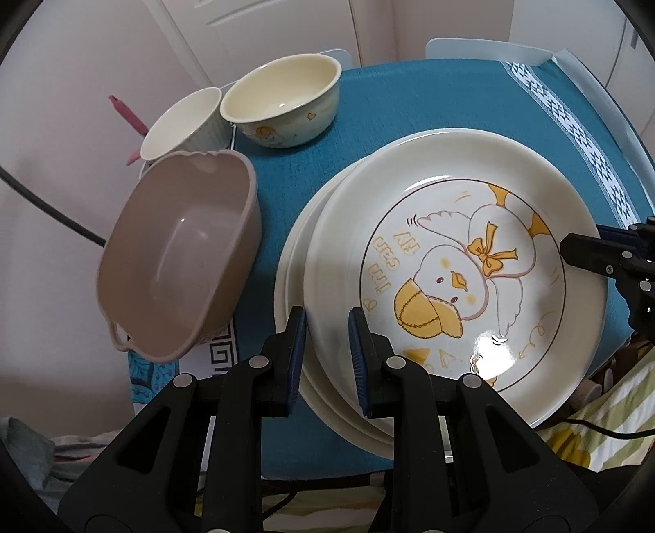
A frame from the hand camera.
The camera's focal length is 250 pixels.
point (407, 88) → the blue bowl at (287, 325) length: Blue bowl not found
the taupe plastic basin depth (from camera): 21.4 cm
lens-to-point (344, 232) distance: 14.7 cm
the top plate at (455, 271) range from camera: 15.8 cm
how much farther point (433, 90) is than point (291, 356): 14.1 cm
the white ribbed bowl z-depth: 23.3 cm
